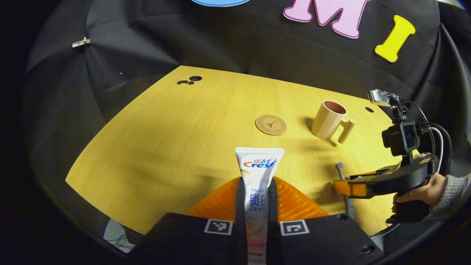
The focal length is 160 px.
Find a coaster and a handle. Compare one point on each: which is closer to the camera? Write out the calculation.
Coaster: pixel (271, 125), depth ≈ 47.6 cm
Handle: pixel (349, 124), depth ≈ 35.3 cm
Depths: 35.3 < 47.6
Closer: handle
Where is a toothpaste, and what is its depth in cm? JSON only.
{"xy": [258, 159], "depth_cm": 12.4}
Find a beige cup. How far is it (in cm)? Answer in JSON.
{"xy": [329, 119], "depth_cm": 39.4}
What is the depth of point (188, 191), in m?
0.243
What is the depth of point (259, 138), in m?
0.415
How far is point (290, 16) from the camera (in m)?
0.512
